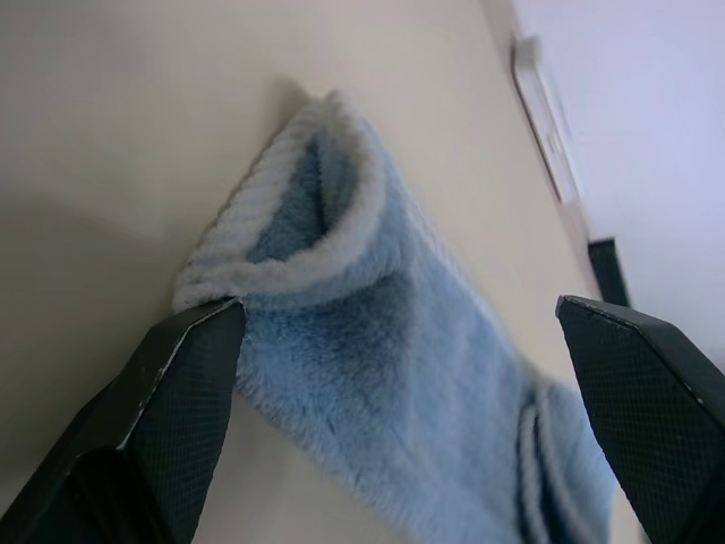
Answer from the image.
**If I'm looking through this camera, how far away is the surface at (170, 188)?
Options: 15 centimeters | 9 centimeters**
9 centimeters

**please estimate depth for the surface at (52, 377)
Options: 2 centimeters | 7 centimeters | 1 centimeter | 4 centimeters**
7 centimeters

**Range to the surface at (158, 292)?
Options: 16 centimeters | 8 centimeters**
8 centimeters

**Work out how far the surface at (331, 413) is from the camera's viewpoint.
Options: 21 centimeters | 11 centimeters**
11 centimeters

**distance from camera to the surface at (612, 440)?
Options: 2 centimeters | 15 centimeters | 8 centimeters | 4 centimeters**
8 centimeters

**Which is at a greater distance from the camera, the surface at (126, 232) or the surface at (537, 422)?
Options: the surface at (126, 232) | the surface at (537, 422)**
the surface at (537, 422)

